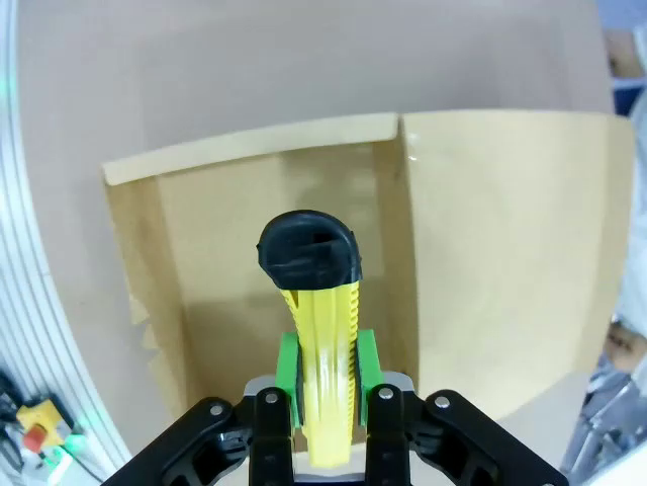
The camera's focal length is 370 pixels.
**Question:** Say the depth of the bare box floor at column 234, row 262. Answer in a sentence.
**Answer:** The bare box floor at column 234, row 262 appears at a camera distance of 29.7 cm.

**Question:** What's the 3D distance the bare box floor at column 234, row 262 to pixel column 227, row 154? Answer in a sentence.
**Answer:** Measured in 3D, the distance from the bare box floor at column 234, row 262 to pixel column 227, row 154 is 12.5 cm.

**Question:** Compare the depth of pixel column 354, row 274 and pixel column 227, row 154; which is closer to the camera? Answer in a sentence.
**Answer:** The nearer to the camera, of pixel column 354, row 274 and pixel column 227, row 154, is pixel column 354, row 274.

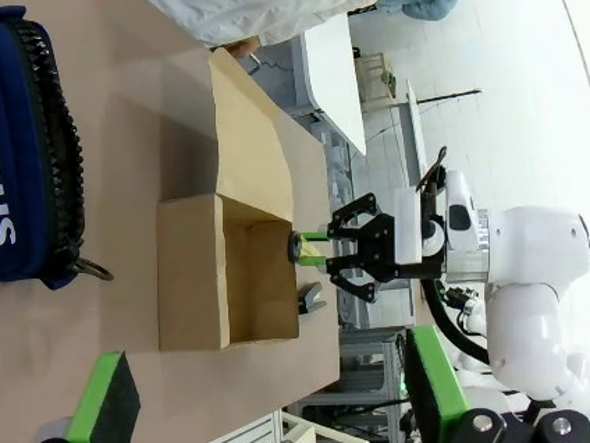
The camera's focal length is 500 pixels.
**Question:** Say the depth of the navy pouch at column 10, row 152. Answer in a sentence.
**Answer:** The navy pouch at column 10, row 152 appears at a camera distance of 31.8 cm.

**Question:** What's the 3D distance the navy pouch at column 10, row 152 to the box at column 195, row 290? Answer in a sentence.
**Answer:** Measured in 3D, the distance from the navy pouch at column 10, row 152 to the box at column 195, row 290 is 29.4 cm.

**Question:** Compare the depth of the box at column 195, row 290 and pixel column 548, row 134; which is closer to the camera? Answer in a sentence.
**Answer:** The nearer to the camera, of the box at column 195, row 290 and pixel column 548, row 134, is the box at column 195, row 290.

